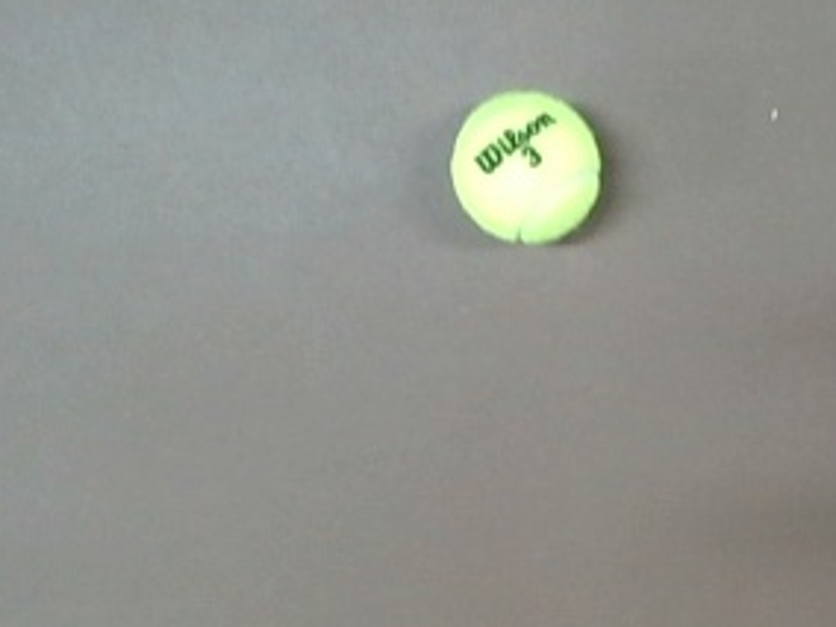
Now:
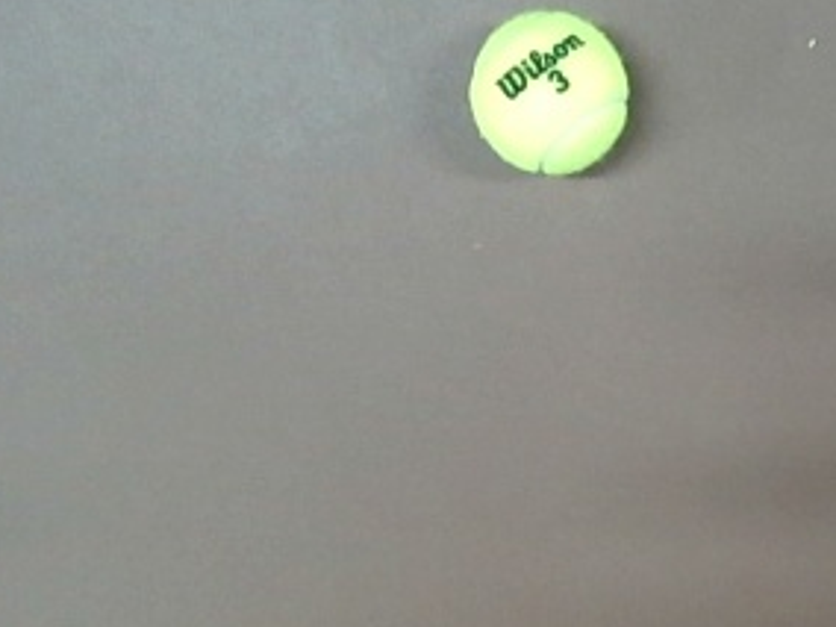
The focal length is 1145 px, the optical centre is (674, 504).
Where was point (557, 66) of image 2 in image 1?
[530, 142]
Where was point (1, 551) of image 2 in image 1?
[17, 610]
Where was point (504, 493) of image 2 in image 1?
[494, 546]
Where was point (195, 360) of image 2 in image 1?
[199, 425]
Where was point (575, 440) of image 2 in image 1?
[561, 494]
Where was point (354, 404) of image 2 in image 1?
[350, 464]
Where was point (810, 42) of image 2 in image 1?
[775, 113]
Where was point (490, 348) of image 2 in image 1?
[478, 408]
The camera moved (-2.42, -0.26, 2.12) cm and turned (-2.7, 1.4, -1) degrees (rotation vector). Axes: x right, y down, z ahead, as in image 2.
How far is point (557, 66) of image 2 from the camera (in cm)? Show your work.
In image 1: (530, 142)
Lens distortion: small
With the camera's turn undone = (530, 142) rotated by (2.7, -1.4, 1) degrees = (506, 78)
Parallax in x = 506 − 557 = -51 px
Pixels from centre = 506 − 674 = -168 px
Depth = (focal length × move right − pixels from centre × move ahead) ÷ parallax = (1145 × (-2.42) − (-168) × 2.12) ÷ (-51) = (-2770.9 − (-356.16)) ÷ (-51) = -2414.74 ÷ (-51) = 47.3 cm
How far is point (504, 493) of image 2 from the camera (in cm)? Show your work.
In image 1: (494, 546)
Lens distortion: small
With the camera's turn undone = (494, 546) rotated by (2.7, -1.4, 1) degrees = (465, 489)
Parallax in x = 465 − 504 = -39 px
Pixels from centre = 465 − 674 = -209 px
Depth = (focal length × move right − pixels from centre × move ahead) ÷ parallax = (1145 × (-2.42) − (-209) × 2.12) ÷ (-39) = (-2770.9 − (-443.08)) ÷ (-39) = -2327.82 ÷ (-39) = 59.7 cm
